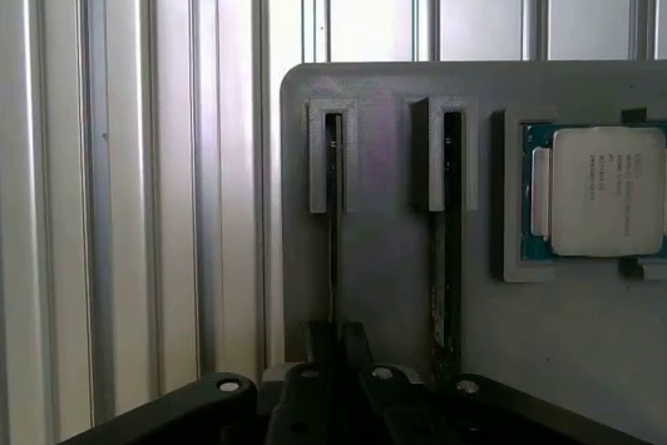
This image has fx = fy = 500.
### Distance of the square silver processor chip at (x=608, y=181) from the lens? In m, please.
About 0.156 m

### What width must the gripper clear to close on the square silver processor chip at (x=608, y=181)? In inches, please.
About 1.4 in

